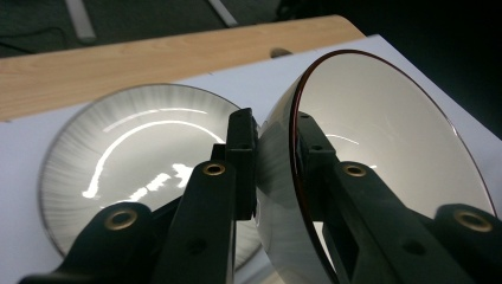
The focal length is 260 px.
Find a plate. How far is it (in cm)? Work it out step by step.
Position in the image: (135, 160)
Edge pixels: (41, 197), (230, 103)
Span in the image = sqrt((230 - 41)^2 + (197 - 103)^2) = 211 px
Real span ≈ 16.9 cm
Distance = focal length * real span / span in the image = 260 * 16.9 / 211 = 20.8 cm
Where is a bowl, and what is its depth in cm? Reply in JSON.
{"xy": [380, 155], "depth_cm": 15.4}
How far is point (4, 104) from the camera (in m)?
0.249
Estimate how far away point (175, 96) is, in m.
0.252
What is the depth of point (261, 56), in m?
0.403
